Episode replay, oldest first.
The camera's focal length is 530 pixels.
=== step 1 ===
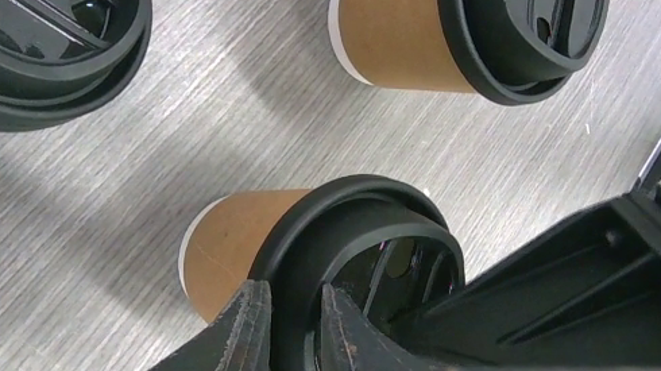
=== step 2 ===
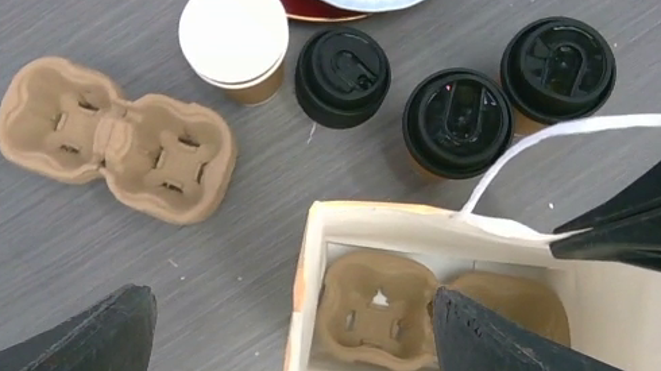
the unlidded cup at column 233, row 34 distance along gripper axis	311 mm
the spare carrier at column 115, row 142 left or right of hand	Left
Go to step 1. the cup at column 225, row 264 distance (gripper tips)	45 mm
